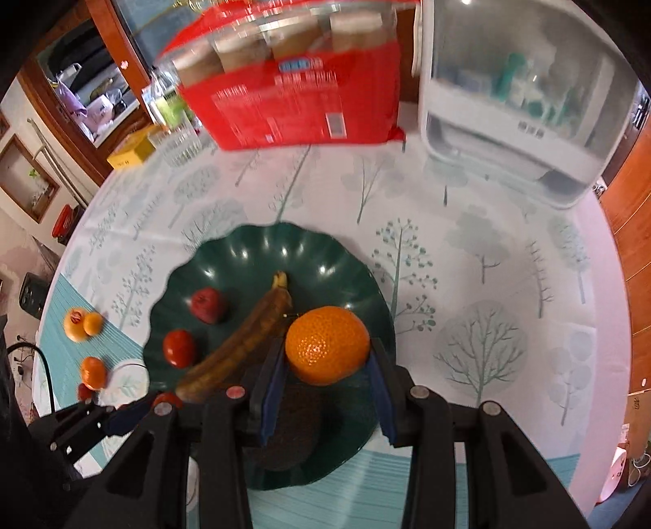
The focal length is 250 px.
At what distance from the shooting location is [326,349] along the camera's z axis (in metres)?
0.099

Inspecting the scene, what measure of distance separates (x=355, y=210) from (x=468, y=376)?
0.200 metres

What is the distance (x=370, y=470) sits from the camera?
0.158 m

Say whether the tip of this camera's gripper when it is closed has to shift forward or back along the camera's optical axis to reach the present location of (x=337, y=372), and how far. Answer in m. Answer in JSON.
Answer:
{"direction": "back", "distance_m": 0.030}

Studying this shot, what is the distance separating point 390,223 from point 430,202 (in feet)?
0.188

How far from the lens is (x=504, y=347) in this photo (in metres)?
0.178

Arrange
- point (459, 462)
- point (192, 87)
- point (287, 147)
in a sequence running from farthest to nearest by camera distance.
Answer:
1. point (287, 147)
2. point (192, 87)
3. point (459, 462)

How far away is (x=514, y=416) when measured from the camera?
15.0cm

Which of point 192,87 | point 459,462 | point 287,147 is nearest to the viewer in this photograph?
point 459,462

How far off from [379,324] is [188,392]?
0.167 metres

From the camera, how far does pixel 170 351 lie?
0.191 m

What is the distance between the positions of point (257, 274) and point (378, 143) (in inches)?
9.34

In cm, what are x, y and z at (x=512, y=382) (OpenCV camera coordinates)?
(16.8, 9.3, 16.4)

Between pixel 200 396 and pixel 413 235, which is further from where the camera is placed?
pixel 413 235

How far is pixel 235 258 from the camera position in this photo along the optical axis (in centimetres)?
23.9

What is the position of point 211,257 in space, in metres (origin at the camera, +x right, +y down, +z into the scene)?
(-0.120, -0.023, 0.238)

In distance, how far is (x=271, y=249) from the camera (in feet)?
0.774

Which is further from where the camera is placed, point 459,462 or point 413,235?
point 413,235

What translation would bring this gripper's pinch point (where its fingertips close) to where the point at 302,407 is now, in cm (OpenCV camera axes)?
(-1.7, 4.6, 1.7)

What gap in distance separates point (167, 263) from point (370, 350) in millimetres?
284

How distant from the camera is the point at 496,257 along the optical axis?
0.213 metres

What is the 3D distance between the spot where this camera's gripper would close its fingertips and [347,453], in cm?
9.0

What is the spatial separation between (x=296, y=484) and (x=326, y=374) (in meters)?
0.122

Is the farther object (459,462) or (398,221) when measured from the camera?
(398,221)

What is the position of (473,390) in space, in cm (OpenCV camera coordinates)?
(12.6, 9.4, 17.1)

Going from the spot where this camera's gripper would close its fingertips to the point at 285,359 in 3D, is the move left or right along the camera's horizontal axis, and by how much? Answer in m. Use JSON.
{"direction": "left", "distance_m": 0.020}

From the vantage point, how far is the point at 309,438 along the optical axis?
0.442ft
